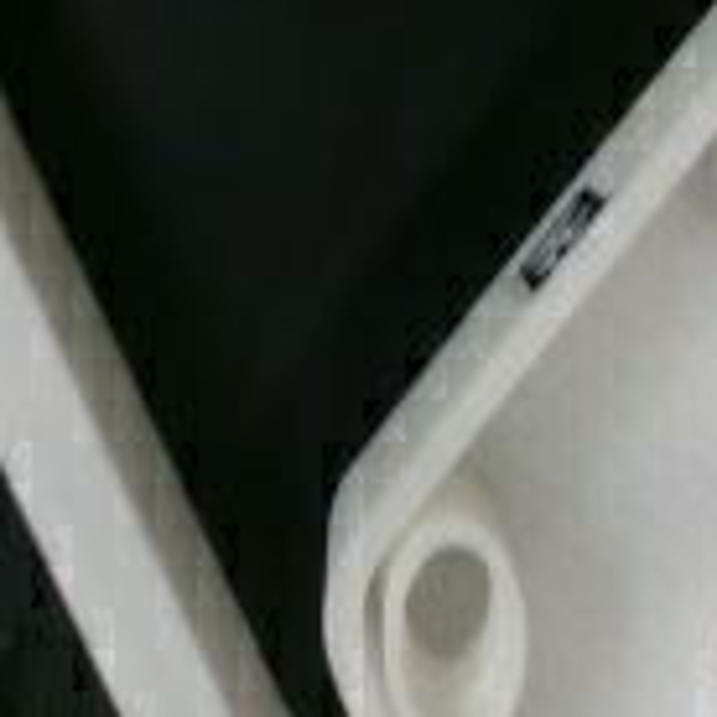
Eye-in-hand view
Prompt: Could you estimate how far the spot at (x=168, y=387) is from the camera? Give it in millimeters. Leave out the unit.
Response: 215

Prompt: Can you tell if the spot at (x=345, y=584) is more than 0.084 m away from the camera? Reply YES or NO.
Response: YES

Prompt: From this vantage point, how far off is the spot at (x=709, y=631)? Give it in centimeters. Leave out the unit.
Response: 22.1

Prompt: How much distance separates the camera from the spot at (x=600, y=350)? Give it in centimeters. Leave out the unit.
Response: 21.3

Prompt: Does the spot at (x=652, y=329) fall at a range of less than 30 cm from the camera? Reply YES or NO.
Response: YES

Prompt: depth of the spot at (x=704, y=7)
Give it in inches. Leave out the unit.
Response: 8.1

